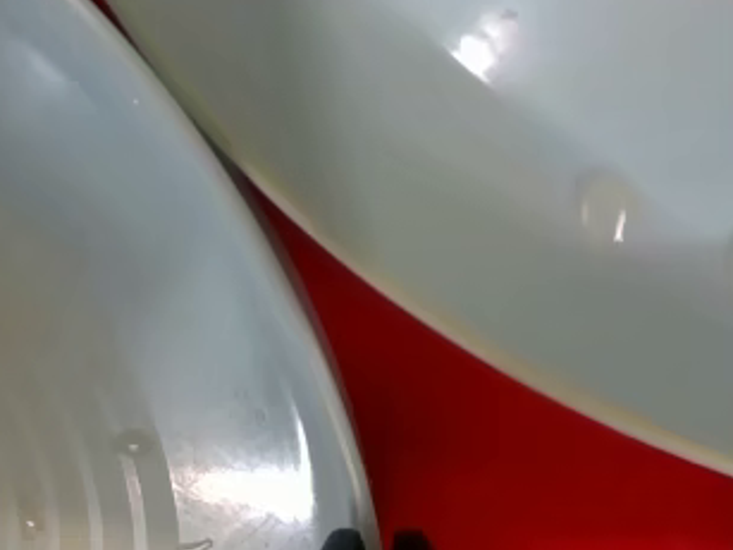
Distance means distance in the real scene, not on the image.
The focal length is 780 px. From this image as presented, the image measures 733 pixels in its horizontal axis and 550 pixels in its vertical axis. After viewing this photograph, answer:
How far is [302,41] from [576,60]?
0.03 m

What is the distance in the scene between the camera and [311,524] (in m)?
0.10

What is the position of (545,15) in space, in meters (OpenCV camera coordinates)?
(0.020, -0.029, 0.086)

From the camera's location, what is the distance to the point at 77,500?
110 millimetres

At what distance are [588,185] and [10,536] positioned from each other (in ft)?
0.32

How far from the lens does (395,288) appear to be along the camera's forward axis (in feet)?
0.31

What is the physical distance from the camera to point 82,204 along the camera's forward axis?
98 mm

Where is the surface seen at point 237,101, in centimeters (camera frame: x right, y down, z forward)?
(-1.6, -2.1, 9.4)

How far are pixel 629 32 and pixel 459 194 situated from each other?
0.03 metres

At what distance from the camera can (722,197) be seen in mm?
86

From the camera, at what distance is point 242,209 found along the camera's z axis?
9.4 cm

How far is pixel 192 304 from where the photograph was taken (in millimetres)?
98

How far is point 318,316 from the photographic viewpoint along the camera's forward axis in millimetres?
102

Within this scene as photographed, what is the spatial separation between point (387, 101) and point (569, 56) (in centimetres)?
2.1

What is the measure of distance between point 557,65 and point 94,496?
84 millimetres

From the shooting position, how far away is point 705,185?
0.09m

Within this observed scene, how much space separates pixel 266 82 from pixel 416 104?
0.060ft

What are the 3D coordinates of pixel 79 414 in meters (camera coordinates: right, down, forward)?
(-0.039, 0.019, 0.106)
